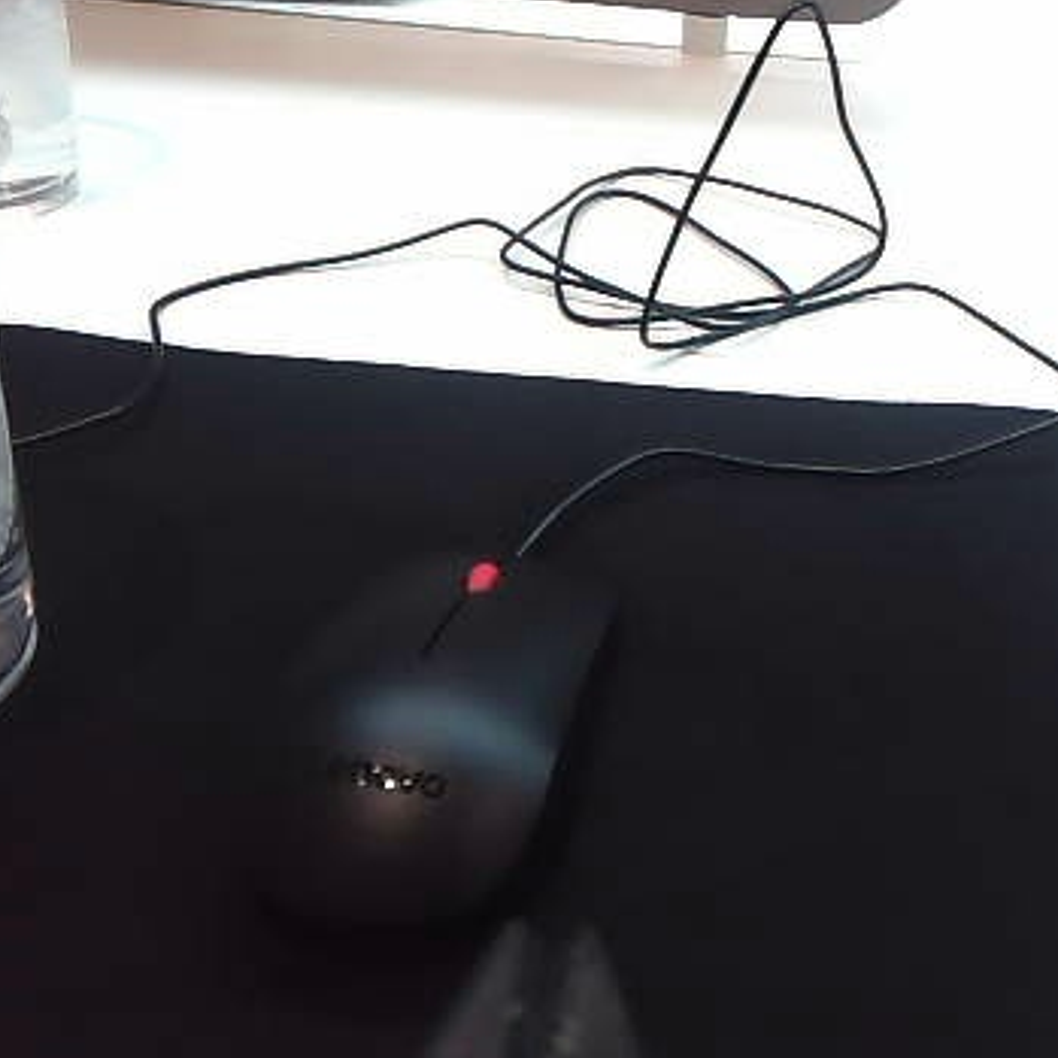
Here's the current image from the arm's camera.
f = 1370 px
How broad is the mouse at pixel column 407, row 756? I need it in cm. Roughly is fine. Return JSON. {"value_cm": 6}
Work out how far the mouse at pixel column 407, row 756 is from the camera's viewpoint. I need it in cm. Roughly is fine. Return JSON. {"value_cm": 25}
